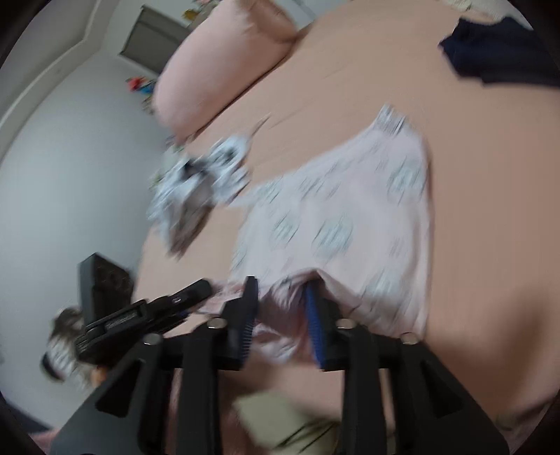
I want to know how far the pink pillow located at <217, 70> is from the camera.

roughly 64.3 cm

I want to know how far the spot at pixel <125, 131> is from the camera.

roughly 164.4 cm

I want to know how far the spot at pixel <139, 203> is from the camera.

roughly 171.9 cm

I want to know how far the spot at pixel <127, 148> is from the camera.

roughly 166.1 cm

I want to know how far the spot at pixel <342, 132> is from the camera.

roughly 28.0 cm

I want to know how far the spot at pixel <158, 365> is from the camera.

roughly 5.5 cm

